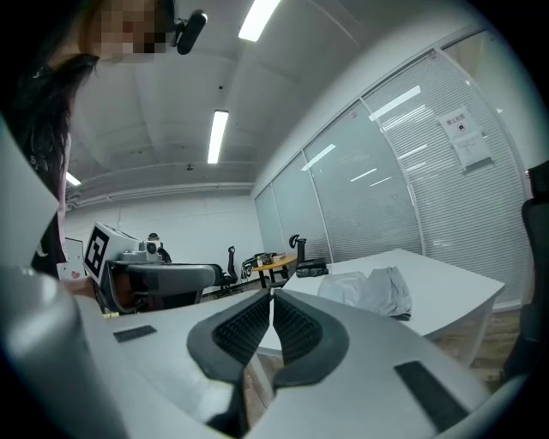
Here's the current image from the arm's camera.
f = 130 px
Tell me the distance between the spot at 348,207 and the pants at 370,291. 113 cm
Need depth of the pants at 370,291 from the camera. 48 cm
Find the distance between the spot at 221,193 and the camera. 336 cm
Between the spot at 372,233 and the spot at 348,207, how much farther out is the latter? 21 cm
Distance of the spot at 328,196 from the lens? 163 cm
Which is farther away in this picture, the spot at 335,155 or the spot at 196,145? The spot at 196,145
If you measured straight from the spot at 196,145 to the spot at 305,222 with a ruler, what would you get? 298 cm
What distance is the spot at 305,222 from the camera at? 204 cm
